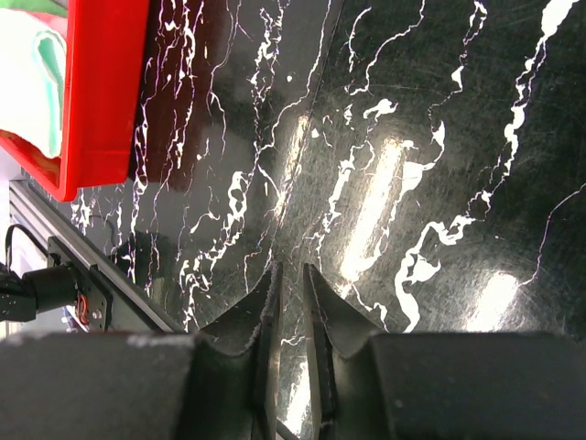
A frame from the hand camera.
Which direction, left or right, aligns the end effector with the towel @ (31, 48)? left
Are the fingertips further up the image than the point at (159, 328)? Yes.
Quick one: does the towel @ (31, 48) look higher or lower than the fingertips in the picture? The towel @ (31, 48) is higher in the picture.
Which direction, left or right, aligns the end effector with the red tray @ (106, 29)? left
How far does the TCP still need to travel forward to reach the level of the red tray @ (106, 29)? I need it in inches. The red tray @ (106, 29) is 10.7 inches ahead.
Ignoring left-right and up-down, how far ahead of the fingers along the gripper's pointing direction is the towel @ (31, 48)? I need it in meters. Around 0.265 meters to go.
